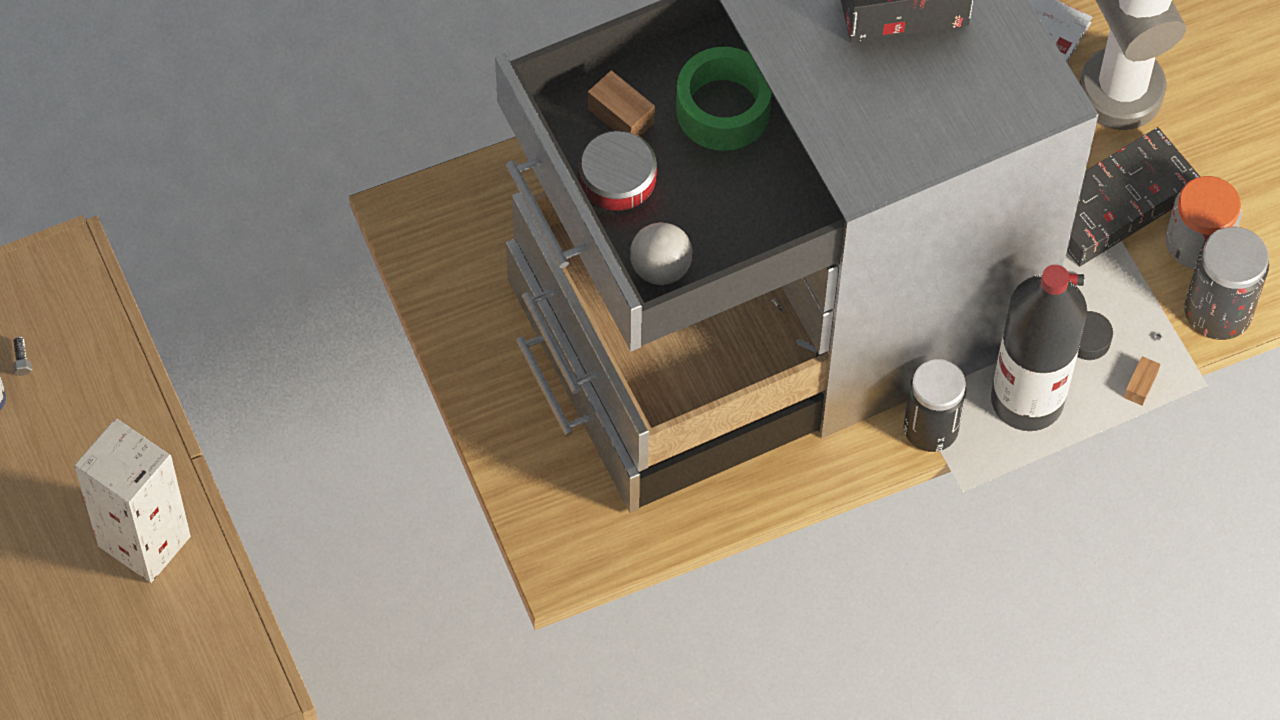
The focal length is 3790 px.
The actual distance between the block @ (x=1142, y=381) and the jar @ (x=1227, y=283) is close to 0.5 ft.
Looking through the camera, the block @ (x=1142, y=381) is about 14.7 ft away.
As the crow flies, the cylinder @ (x=1095, y=337) to the bottle @ (x=1038, y=350) is 0.8 ft.
The depth at the jar @ (x=1227, y=283) is 14.5 ft.
